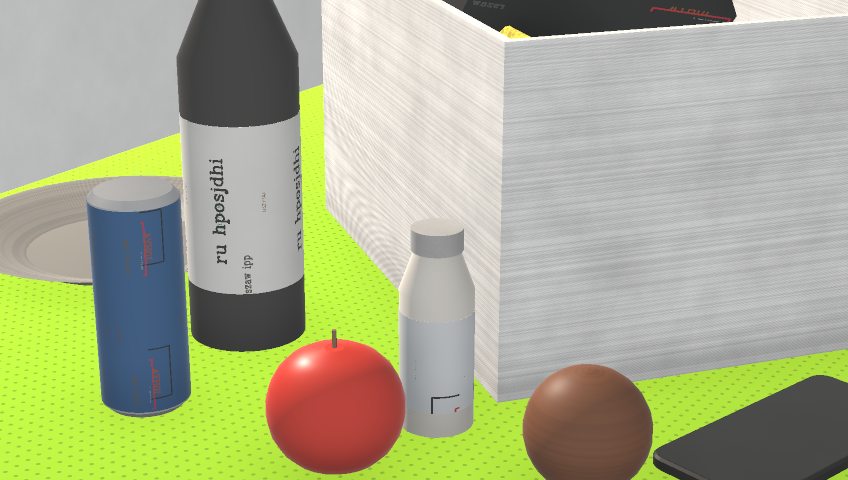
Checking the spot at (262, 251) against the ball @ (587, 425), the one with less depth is the ball @ (587, 425).
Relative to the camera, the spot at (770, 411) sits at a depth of 89.7 centimeters.
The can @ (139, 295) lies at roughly 87.6 centimeters from the camera.
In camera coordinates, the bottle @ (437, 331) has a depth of 86.0 centimeters.
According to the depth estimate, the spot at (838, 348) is 99.8 centimeters from the camera.
